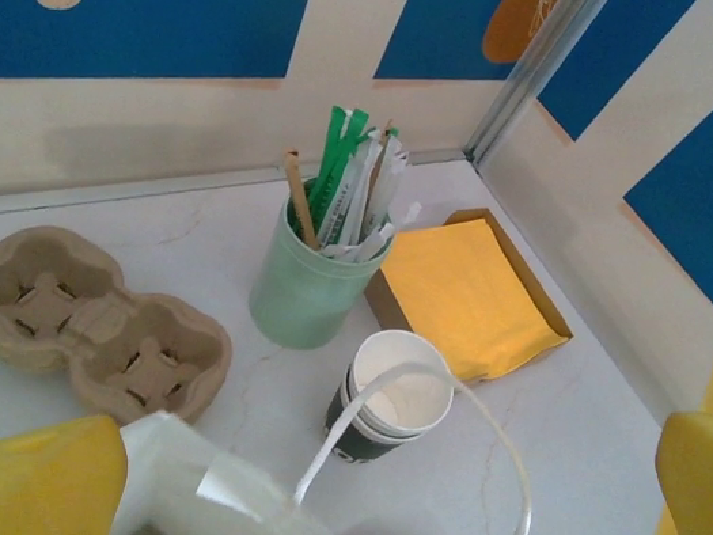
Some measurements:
which farther the pulp cup carrier seen at (82, 333) or the spot at (247, 310) - the spot at (247, 310)
closer to viewer the spot at (326, 25) vs the spot at (156, 357) - the spot at (156, 357)
est. distance the pulp cup carrier seen at (82, 333) to the takeout coffee seen at (387, 401) - 9.5 inches
less depth (the takeout coffee seen at (387, 401) vs the spot at (387, 69)) - the takeout coffee seen at (387, 401)
viewer distance to the spot at (87, 342) - 16.7 inches
lens-to-spot at (90, 135) distance - 22.3 inches
the spot at (641, 83) depth from viewpoint - 26.6 inches
